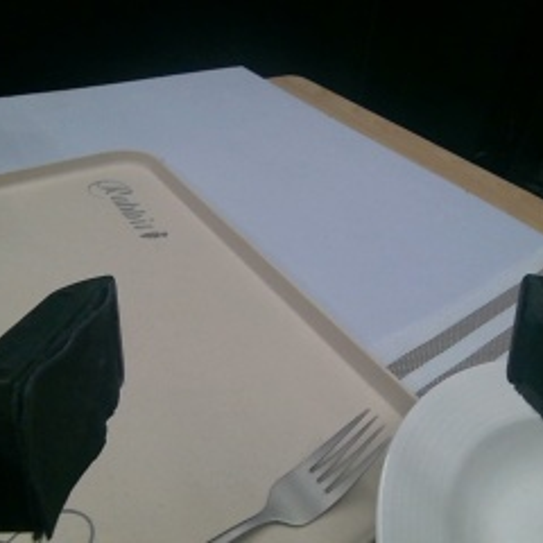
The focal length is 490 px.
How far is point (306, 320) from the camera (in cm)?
30.9
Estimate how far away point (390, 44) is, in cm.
146.1
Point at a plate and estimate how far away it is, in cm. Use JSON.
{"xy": [483, 485], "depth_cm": 22.0}
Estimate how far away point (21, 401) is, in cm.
6.1
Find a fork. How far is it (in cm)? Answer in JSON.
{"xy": [308, 489], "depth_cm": 22.6}
